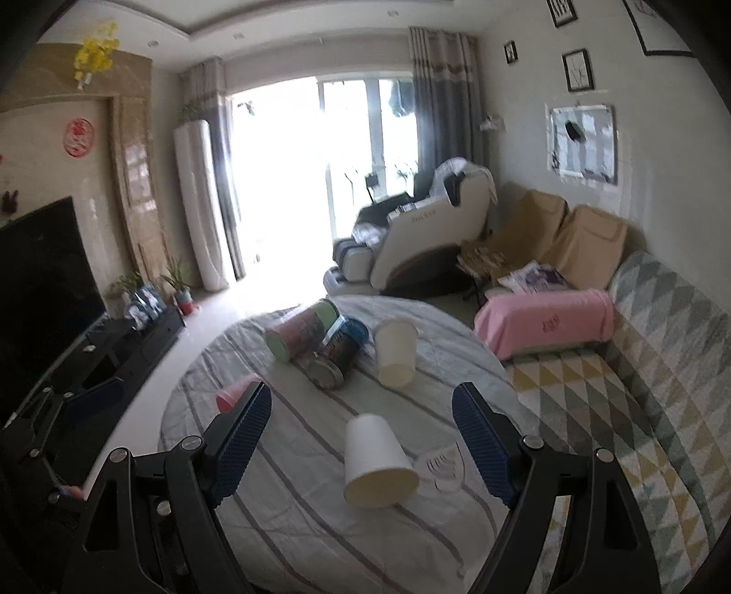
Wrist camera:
From where the camera stands, is the point at x=598, y=373 or the point at x=454, y=196 closer? The point at x=598, y=373
Which is closer to the camera if you compare the point at x=519, y=174 and the point at x=295, y=178? The point at x=519, y=174
Which has the larger depth value, the point at x=446, y=294 or the point at x=260, y=529? The point at x=446, y=294
